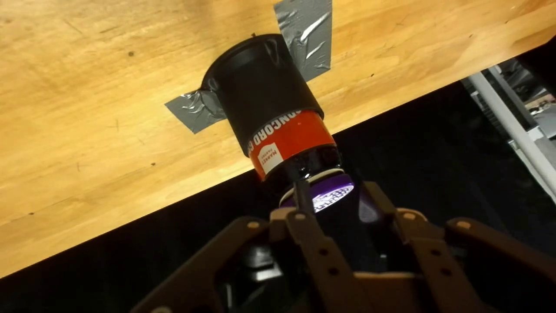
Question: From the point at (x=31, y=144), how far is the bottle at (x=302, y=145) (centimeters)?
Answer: About 21.3 centimeters.

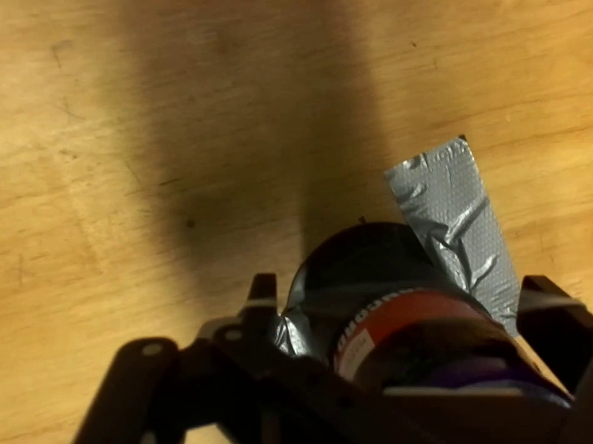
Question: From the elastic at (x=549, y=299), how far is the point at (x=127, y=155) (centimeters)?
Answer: About 19.6 centimeters.

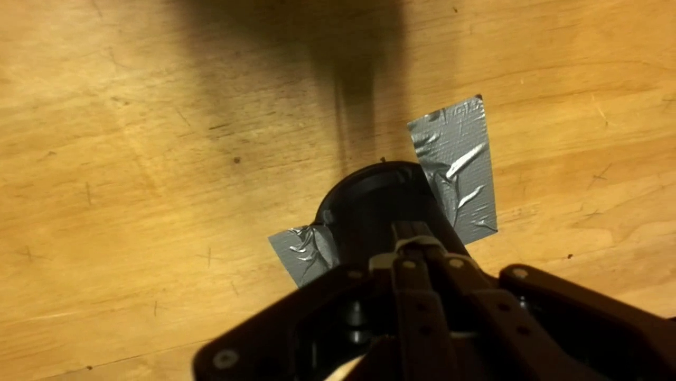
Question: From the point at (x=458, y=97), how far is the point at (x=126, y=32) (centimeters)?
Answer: About 17.9 centimeters.

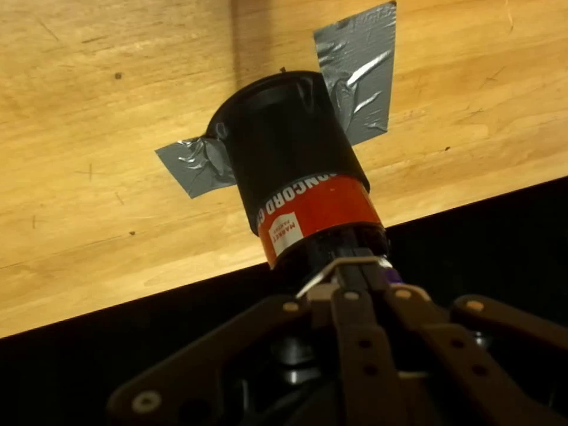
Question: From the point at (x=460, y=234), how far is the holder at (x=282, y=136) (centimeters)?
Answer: About 65.7 centimeters.

